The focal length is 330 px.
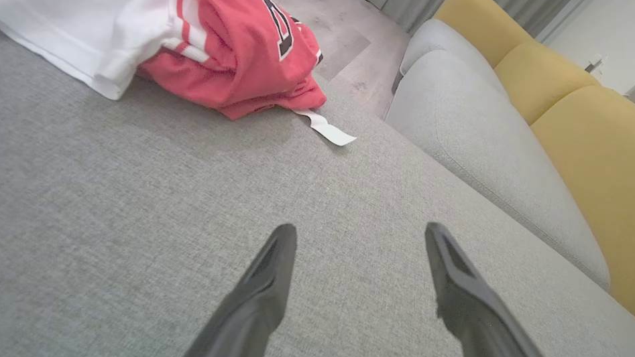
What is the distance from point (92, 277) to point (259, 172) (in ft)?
0.348

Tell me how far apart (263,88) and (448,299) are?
18.3 cm

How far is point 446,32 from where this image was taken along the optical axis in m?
2.003

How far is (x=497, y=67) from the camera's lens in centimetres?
238.6

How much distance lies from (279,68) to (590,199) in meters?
1.082

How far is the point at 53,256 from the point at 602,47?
9.010 ft

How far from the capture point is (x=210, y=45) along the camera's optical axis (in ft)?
0.643

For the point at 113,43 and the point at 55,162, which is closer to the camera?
the point at 55,162

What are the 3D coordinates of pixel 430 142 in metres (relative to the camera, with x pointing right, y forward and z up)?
(0.220, 0.626, 0.071)

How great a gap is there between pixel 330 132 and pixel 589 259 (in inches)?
26.75

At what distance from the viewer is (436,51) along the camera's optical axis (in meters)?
1.425

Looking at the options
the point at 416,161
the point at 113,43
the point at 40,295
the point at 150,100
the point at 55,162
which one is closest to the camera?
the point at 40,295

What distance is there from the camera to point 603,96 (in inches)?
46.76

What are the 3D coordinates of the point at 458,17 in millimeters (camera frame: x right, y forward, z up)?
(1069, 2477, 1233)

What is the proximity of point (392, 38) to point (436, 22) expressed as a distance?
499 millimetres

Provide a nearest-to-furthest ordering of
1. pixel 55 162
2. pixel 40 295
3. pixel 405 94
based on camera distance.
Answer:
1. pixel 40 295
2. pixel 55 162
3. pixel 405 94

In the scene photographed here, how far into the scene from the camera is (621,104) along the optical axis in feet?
3.523

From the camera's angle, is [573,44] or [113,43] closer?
[113,43]

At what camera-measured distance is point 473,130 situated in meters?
0.691

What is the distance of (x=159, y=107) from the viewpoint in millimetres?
217

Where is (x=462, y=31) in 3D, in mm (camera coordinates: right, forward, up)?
(1110, 2490, 1131)

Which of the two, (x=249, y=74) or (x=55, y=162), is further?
(x=249, y=74)

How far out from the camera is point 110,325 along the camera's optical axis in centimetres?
12.8
